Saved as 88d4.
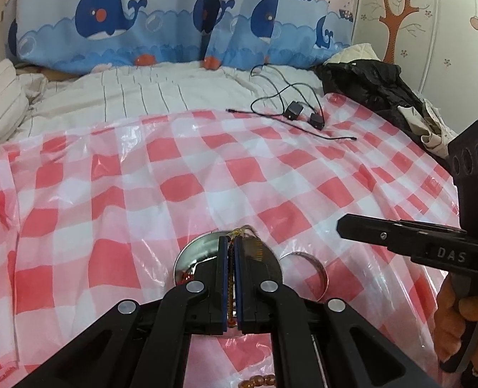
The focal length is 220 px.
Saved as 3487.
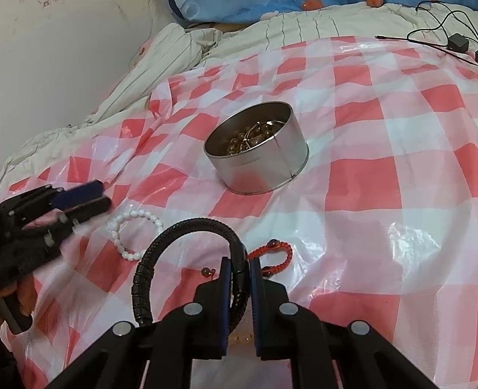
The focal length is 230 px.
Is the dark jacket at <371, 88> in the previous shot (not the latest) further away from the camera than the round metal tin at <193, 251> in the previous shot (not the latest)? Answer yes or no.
Yes.
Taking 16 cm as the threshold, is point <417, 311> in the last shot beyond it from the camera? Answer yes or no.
No.
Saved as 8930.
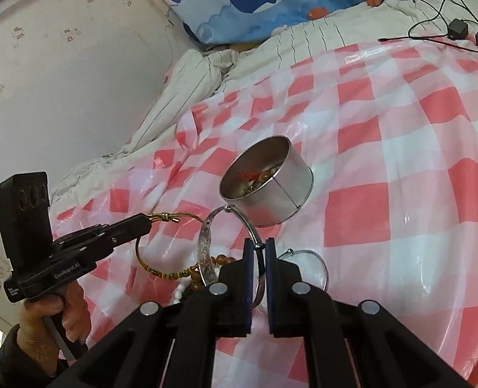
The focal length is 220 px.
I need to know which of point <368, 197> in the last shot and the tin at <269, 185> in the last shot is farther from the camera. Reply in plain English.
the tin at <269, 185> in the last shot
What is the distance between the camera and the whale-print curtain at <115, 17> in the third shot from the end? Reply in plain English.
Somewhere near 51.2 cm.
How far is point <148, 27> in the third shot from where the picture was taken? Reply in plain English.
89.7 cm, roughly.
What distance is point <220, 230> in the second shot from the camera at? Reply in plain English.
I'd estimate 14.2 cm.
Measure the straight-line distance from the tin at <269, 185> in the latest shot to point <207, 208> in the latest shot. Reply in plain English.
They're about 12.5 cm apart.
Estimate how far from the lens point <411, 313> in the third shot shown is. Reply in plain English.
8.9 cm.
